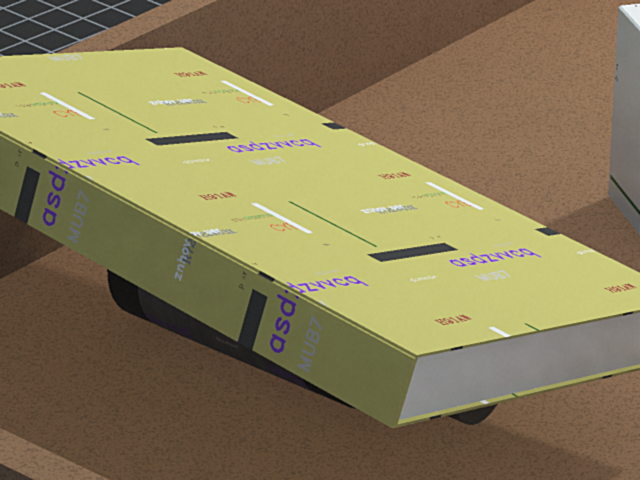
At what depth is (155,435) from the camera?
971 millimetres

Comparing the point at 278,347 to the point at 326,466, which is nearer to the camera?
the point at 278,347

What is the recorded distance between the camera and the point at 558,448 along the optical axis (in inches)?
37.94

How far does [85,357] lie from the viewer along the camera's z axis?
3.337ft

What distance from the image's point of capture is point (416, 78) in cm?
122.7

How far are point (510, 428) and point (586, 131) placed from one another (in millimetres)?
237

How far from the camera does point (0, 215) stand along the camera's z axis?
1.057 m

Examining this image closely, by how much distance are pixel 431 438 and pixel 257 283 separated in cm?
13.5

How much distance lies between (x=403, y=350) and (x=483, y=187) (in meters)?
0.313

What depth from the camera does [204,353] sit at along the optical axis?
3.345ft

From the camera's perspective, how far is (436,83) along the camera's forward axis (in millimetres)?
1222

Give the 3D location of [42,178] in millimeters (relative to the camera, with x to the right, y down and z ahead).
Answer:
(-88, -20, 909)

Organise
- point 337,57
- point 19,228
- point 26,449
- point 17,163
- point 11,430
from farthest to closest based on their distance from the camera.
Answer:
point 337,57, point 19,228, point 11,430, point 17,163, point 26,449

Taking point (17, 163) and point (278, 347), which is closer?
point (278, 347)

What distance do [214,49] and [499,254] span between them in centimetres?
22.6

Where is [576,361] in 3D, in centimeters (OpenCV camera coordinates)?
(8.2, 3.9, 91.1)

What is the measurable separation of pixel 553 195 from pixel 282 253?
27.1 centimetres

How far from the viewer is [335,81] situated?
119.9cm

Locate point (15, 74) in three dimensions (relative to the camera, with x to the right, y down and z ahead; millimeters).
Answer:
(-105, -57, 984)

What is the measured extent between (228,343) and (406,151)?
0.649ft

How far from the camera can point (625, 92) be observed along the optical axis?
109.4cm

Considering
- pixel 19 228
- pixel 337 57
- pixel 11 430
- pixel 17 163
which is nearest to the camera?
pixel 17 163

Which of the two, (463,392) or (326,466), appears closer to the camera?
(463,392)
